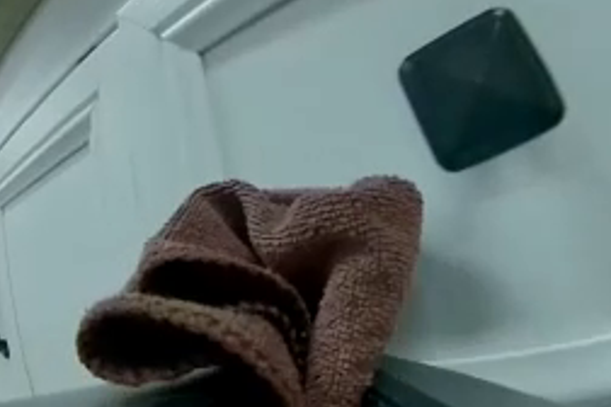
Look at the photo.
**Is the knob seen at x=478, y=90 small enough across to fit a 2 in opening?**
Yes

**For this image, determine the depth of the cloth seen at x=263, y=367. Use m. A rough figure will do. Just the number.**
0.07

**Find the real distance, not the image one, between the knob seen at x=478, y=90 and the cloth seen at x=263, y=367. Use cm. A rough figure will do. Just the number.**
8

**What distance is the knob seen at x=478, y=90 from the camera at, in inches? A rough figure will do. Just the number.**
3

